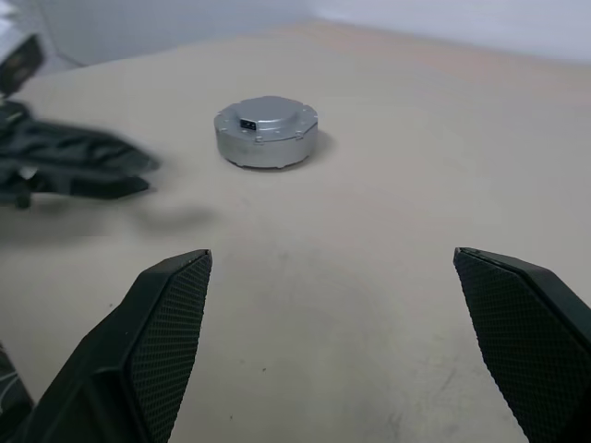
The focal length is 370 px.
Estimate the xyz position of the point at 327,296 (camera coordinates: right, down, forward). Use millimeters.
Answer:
(19, 40, 192)

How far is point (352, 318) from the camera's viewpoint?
0.596 feet

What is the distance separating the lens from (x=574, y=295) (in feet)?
0.226

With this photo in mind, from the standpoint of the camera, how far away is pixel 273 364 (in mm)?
162

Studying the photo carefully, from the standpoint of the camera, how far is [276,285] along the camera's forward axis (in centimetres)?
20.0

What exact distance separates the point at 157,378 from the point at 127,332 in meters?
0.011

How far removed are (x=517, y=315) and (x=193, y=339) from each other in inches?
2.84

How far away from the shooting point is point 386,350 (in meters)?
0.168

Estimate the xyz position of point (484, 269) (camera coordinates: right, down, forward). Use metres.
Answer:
(0.047, 0.012, 0.088)

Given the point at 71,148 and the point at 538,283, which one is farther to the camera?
the point at 71,148

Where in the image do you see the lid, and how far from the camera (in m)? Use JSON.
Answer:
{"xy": [266, 113], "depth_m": 0.294}

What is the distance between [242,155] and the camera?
284 mm

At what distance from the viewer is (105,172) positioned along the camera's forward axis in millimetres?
208

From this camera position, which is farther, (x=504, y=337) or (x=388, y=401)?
(x=388, y=401)

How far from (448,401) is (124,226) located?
0.672 feet

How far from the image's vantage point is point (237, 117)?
11.46 inches

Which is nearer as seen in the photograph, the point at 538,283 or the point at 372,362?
the point at 538,283
